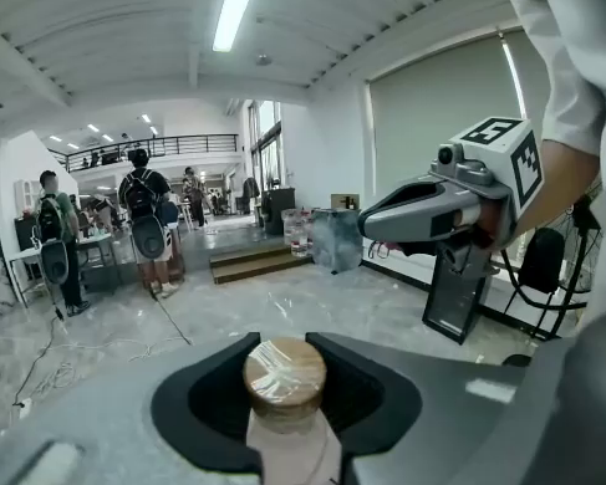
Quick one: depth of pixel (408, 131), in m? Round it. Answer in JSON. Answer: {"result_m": 1.88}
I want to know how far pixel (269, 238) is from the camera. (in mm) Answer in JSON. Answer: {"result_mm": 3238}
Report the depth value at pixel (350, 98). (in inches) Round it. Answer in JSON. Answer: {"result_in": 86}
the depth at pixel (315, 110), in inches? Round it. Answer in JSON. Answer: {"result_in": 111}
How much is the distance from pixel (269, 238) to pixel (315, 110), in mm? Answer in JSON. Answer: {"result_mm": 2361}
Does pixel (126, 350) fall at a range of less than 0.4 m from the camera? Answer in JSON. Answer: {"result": false}
